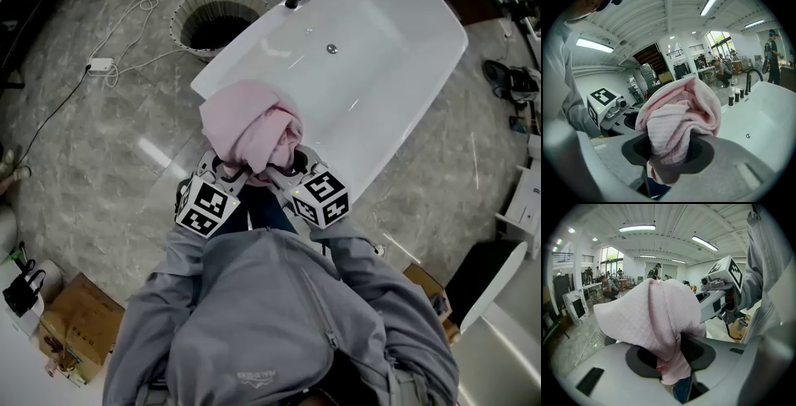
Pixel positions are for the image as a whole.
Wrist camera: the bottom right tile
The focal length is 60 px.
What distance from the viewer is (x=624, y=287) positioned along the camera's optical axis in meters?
3.50

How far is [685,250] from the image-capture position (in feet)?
8.97

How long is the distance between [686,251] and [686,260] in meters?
1.09

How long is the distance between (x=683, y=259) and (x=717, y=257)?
236.2cm

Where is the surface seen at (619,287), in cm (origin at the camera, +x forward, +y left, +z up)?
(311.2, 323.4, 110.8)

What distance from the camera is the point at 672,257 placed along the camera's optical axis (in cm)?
371.5

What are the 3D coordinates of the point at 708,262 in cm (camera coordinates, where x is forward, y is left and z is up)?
(310.0, -265.1, 290.7)

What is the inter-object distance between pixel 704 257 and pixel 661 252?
293.9 cm

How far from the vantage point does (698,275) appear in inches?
165.02

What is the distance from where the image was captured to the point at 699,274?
411.5cm

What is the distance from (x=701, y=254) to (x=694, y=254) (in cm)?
40.5

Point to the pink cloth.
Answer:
(656,318)

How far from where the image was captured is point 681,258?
3748 millimetres

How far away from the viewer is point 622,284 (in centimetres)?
318.1

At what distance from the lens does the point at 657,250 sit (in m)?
3.12
